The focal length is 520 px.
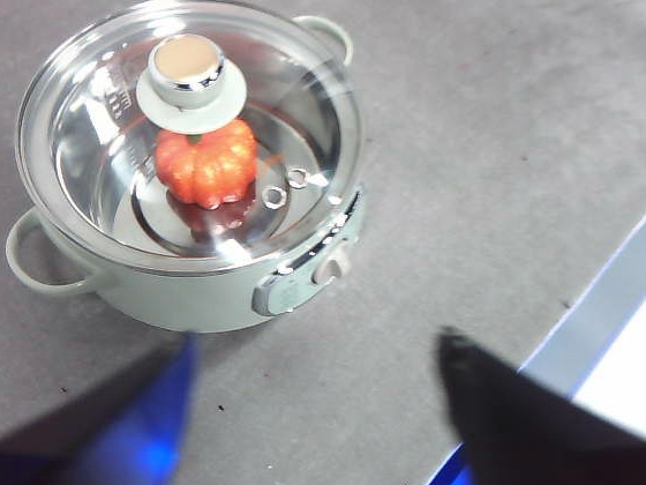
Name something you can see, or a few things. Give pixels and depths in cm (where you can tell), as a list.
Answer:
- orange pumpkin (205, 164): 40.0 cm
- pale strip (620, 308)

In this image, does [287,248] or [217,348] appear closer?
[287,248]

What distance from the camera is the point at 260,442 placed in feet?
1.348

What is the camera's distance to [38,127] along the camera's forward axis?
0.359 m

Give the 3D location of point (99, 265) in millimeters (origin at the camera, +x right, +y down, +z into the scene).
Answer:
(-141, 14, 330)

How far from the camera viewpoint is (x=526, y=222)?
52.3 cm

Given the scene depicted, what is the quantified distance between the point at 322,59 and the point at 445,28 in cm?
28.4

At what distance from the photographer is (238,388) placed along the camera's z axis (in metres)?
0.428

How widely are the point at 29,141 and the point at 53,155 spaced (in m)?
0.017

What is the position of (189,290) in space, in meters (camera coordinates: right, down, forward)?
(-0.086, 0.031, 0.338)

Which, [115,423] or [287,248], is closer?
[115,423]

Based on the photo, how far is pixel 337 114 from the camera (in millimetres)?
407

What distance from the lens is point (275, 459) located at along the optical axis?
40.7cm

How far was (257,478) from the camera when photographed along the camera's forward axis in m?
0.399

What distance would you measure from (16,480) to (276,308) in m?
0.328

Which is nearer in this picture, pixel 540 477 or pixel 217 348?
pixel 540 477

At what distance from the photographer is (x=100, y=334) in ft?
1.435

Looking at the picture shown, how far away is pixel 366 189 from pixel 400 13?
0.259 metres
